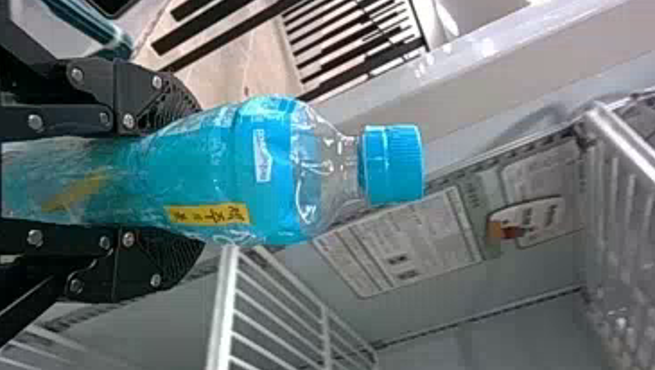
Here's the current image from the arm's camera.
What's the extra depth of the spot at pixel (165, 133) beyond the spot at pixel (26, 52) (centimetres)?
2.2
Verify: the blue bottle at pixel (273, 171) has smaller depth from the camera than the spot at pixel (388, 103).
yes
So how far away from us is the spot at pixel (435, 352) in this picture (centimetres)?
52.4
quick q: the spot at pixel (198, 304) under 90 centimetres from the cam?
yes
